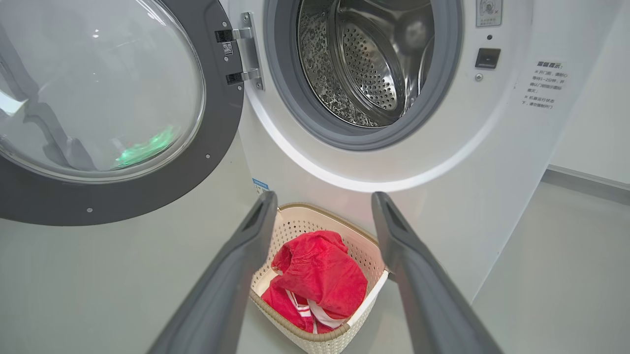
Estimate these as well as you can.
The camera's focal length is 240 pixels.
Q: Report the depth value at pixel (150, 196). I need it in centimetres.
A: 42 centimetres
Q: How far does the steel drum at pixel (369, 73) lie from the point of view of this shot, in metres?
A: 0.76 metres
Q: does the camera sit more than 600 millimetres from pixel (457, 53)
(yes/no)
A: No
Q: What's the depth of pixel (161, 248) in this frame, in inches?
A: 28 inches
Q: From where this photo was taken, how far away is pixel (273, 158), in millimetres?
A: 566 millimetres
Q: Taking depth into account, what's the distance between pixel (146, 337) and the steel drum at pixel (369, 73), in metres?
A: 0.91 metres
